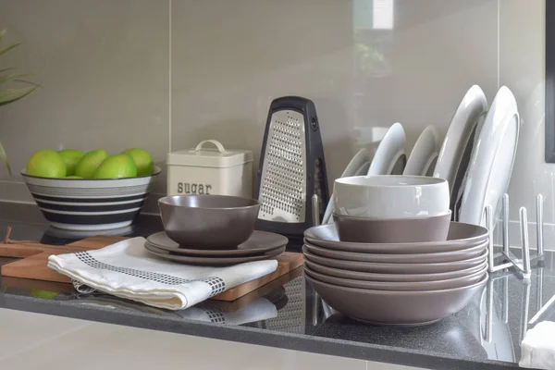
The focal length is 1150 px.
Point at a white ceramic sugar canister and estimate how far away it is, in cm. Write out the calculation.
Location: (210, 171)
Edge pixels: (167, 170), (252, 171)
Size in pixels = sqrt((252 - 167)^2 + (171 - 170)^2) = 85 px
Actual size ≈ 13.6 cm
Distance from the camera = focal length * actual size / size in pixels = 1150 * 13.6 / 85 = 184.0 cm
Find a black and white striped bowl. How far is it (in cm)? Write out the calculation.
Location: (90, 201)
Edge pixels: (34, 199), (145, 197)
Size in pixels = sqrt((145 - 34)^2 + (199 - 197)^2) = 111 px
Actual size ≈ 18.1 cm
Distance from the camera = focal length * actual size / size in pixels = 1150 * 18.1 / 111 = 187.5 cm
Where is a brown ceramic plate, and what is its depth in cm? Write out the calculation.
Location: (395, 266)
Edge pixels: (304, 257), (482, 263)
Size in pixels = sqrt((482 - 304)^2 + (263 - 257)^2) = 178 px
Actual size ≈ 20.2 cm
Distance from the camera = focal length * actual size / size in pixels = 1150 * 20.2 / 178 = 130.5 cm
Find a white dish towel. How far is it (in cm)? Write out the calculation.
Location: (154, 275)
Edge pixels: (48, 265), (272, 271)
Size in pixels = sqrt((272 - 48)^2 + (271 - 265)^2) = 224 px
Actual size ≈ 28.6 cm
Distance from the camera = focal length * actual size / size in pixels = 1150 * 28.6 / 224 = 146.8 cm
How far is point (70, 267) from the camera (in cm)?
149.3
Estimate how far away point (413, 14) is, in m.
1.814
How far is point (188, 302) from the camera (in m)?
1.384
